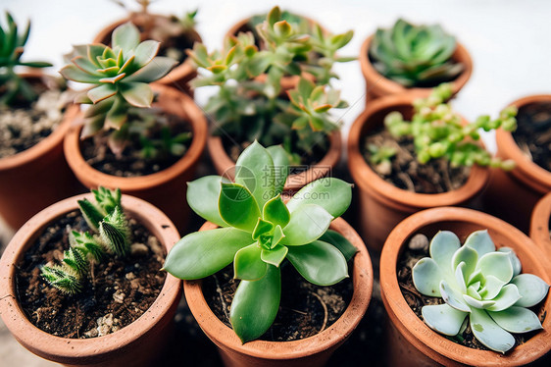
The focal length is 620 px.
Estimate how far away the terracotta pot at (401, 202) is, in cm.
39.9
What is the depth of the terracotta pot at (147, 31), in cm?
44.1
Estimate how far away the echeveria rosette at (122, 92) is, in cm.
34.6
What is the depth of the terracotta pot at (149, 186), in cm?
39.4
